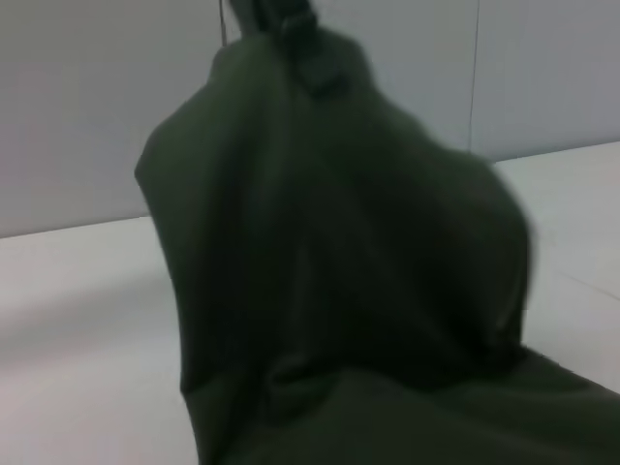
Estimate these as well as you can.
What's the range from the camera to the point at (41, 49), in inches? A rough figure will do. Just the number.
26
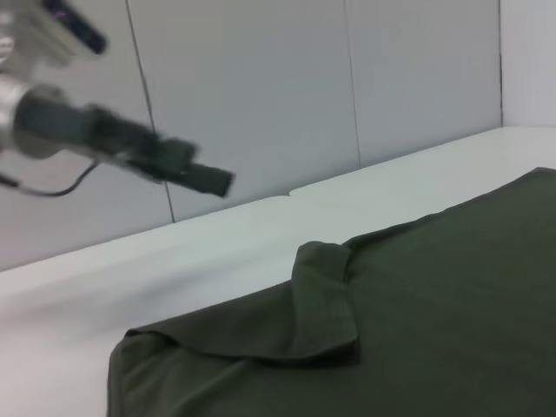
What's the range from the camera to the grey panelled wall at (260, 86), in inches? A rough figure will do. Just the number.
34
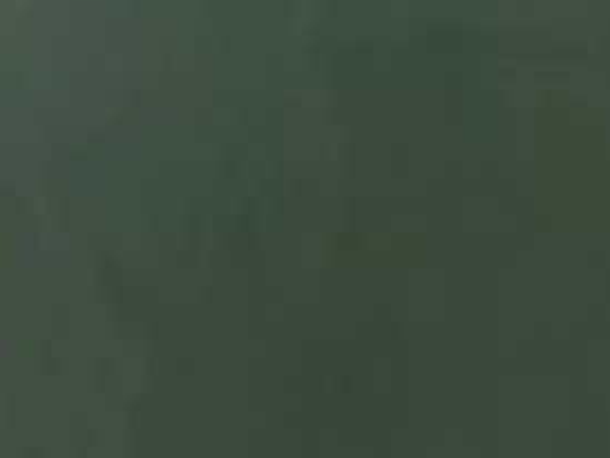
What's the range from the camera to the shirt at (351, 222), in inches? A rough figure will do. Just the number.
13
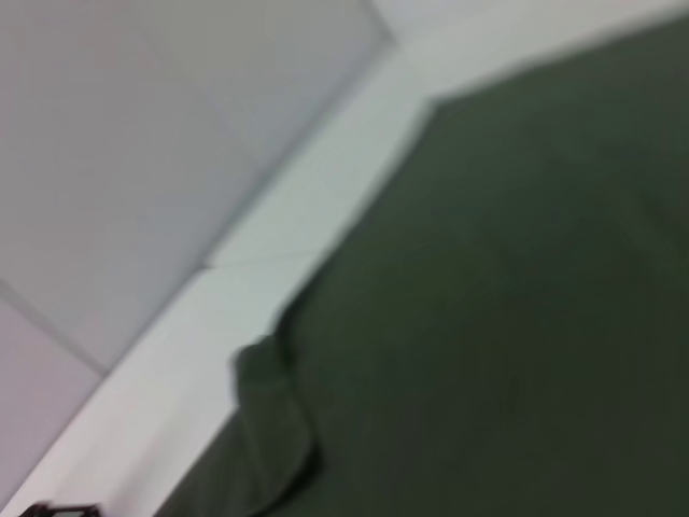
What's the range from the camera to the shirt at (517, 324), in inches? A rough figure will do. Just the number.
17
